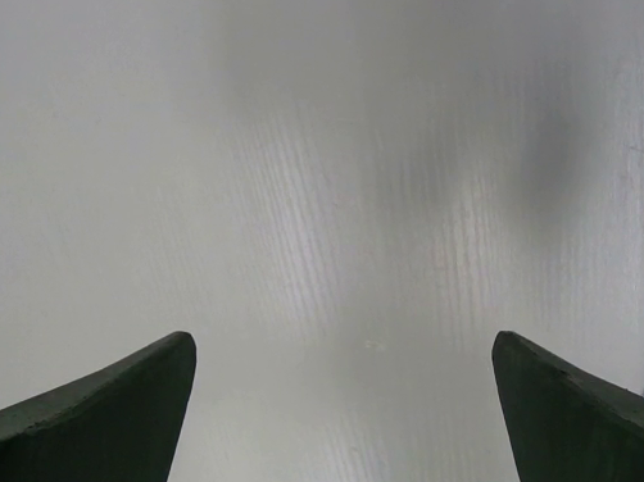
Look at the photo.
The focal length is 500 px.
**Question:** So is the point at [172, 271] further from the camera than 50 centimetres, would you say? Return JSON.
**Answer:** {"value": false}

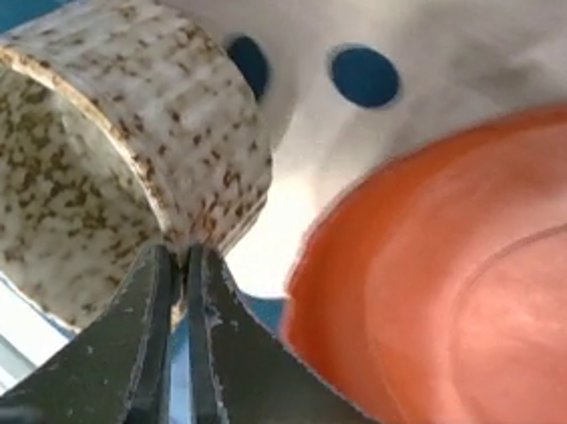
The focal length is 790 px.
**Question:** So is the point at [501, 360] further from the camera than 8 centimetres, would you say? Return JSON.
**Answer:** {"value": true}

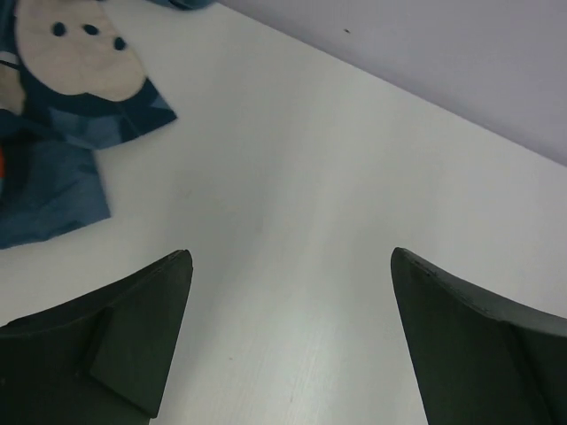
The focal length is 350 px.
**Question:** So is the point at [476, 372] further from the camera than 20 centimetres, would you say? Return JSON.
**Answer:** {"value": false}

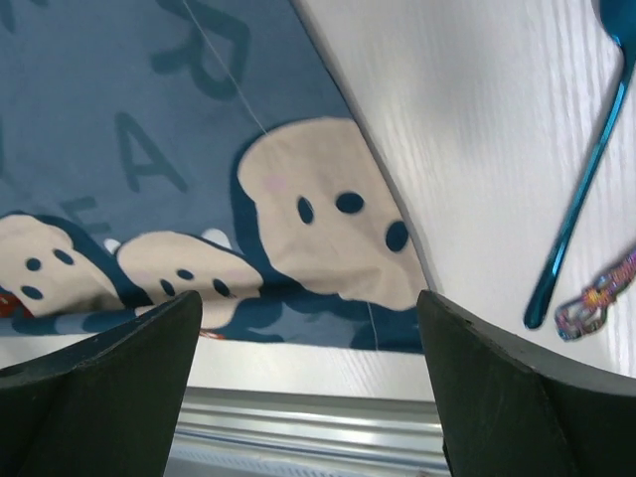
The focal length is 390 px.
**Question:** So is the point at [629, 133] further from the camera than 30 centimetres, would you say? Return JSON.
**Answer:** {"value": false}

